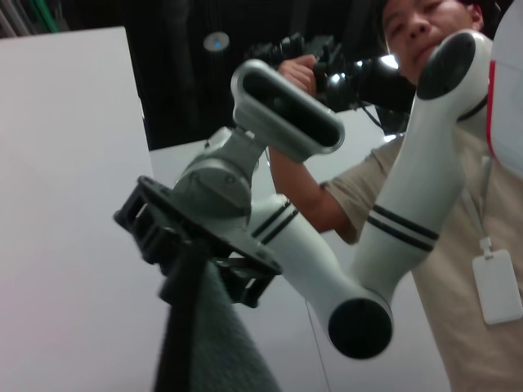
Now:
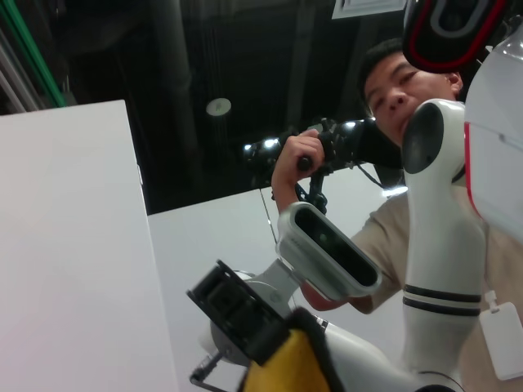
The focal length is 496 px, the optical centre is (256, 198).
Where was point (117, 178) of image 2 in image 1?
[117, 110]
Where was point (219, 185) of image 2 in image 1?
[214, 124]
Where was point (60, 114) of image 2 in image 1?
[58, 40]
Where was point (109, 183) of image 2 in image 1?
[108, 114]
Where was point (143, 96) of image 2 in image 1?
[138, 27]
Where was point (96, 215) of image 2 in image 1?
[96, 146]
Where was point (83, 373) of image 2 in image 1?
[85, 301]
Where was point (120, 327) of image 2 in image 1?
[121, 258]
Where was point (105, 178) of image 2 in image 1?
[105, 109]
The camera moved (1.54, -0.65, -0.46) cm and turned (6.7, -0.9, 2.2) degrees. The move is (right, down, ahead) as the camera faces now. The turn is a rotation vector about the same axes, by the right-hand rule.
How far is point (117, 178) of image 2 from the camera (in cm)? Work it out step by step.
Match in image 1: (117, 110)
Lens distortion: small
Corrected for the turn = (117, 110) rotated by (-6.7, 0.9, -2.2) degrees = (125, 174)
Disparity in x = 125 - 117 = 8 px, too small to triangulate
Estimated depth ~ 93.3 cm
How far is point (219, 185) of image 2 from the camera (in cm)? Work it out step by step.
Match in image 1: (214, 124)
Lens distortion: small
Corrected for the turn = (214, 124) rotated by (-6.7, 0.9, -2.2) degrees = (221, 184)
Disparity in x = 221 - 219 = 2 px, too small to triangulate
Estimated depth ~ 493.4 cm
